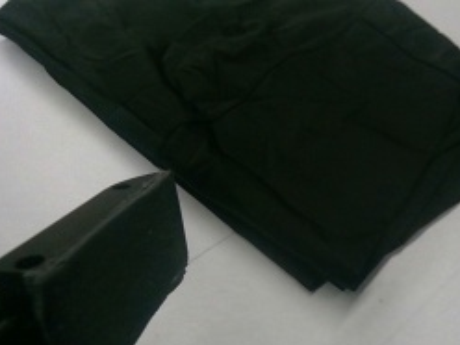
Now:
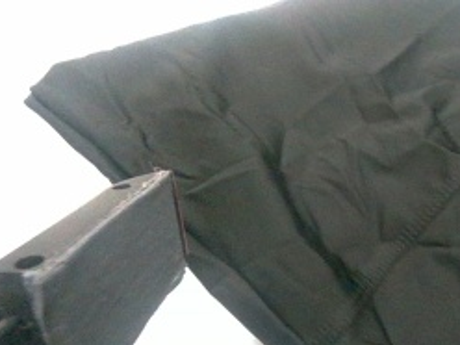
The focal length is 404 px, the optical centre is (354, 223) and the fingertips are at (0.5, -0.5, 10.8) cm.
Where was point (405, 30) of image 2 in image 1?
out of view
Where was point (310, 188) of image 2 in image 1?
[181, 70]
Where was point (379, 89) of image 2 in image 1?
[234, 16]
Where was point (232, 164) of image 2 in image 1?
[126, 50]
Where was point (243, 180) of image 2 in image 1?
[132, 59]
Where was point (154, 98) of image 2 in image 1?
[77, 18]
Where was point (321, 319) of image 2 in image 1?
[175, 131]
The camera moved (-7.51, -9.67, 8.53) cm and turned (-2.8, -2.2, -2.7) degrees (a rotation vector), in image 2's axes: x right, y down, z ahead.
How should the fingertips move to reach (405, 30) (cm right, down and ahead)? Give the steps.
In image 1: out of view, so can't triangulate
Estimated depth ≈ 20.8 cm
Right of the camera = (x − centre x) × depth ÷ focal length = (405 − 354) × 20.8 ÷ 404 = 2.6 cm
Down from the camera = (y − centre y) × depth ÷ focal length = (30 − 223) × 20.8 ÷ 404 = -9.9 cm
From the fingertips = (right, down, depth) − fingertips = (2.6, -9.9, 20.8) − (0.5, -0.5, 10.8) = (2.1, -9.4, 10.0) cm
Between the fingers? no
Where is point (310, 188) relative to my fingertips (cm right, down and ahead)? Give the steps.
In image 1: (181, 70)
Lens distortion: small
With the camera's turn undone = (181, 70) rotated by (2.8, 2.2, 2.7) degrees = (204, 42)
Parallax in y = 42 − 188 = -146 px
Pixels from centre = 42 − 223 = -181 px
Depth = (focal length × move down − pixels from centre × move ahead) ÷ parallax = (404 × (-9.67) − (-181) × 8.53) ÷ (-146) = (-3906.68 − (-1543.93)) ÷ (-146) = -2362.75 ÷ (-146) = 16.2 cm
Right of the camera = (x − centre x) × depth ÷ focal length = (310 − 354) × 16.2 ÷ 404 = -1.8 cm
Down from the camera = (y − centre y) × depth ÷ focal length = (188 − 223) × 16.2 ÷ 404 = -1.4 cm
From the fingertips = (right, down, depth) − fingertips = (-1.8, -1.4, 16.2) − (0.5, -0.5, 10.8) = (-2.3, -0.9, 5.4) cm
Between the fingers? no
